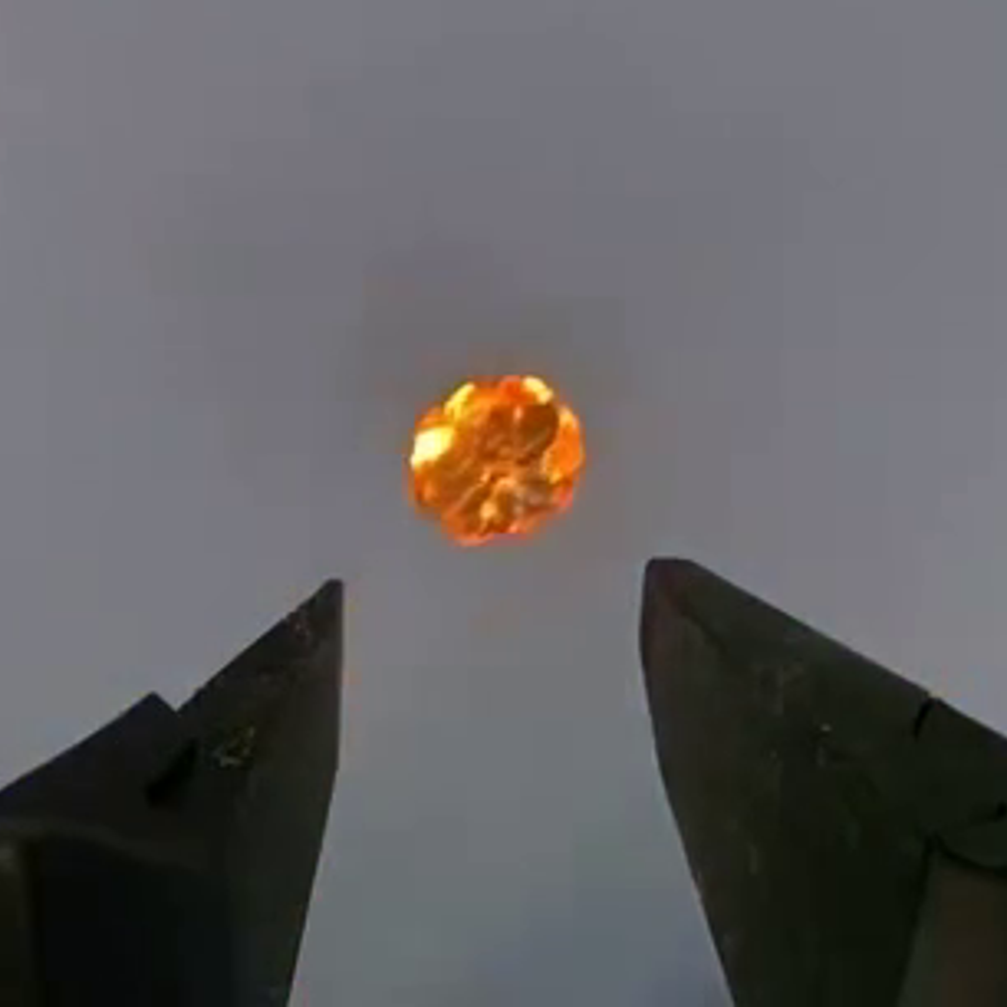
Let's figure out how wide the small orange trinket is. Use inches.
1.0 inches
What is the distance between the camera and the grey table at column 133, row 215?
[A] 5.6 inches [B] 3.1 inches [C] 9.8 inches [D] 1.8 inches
[A] 5.6 inches
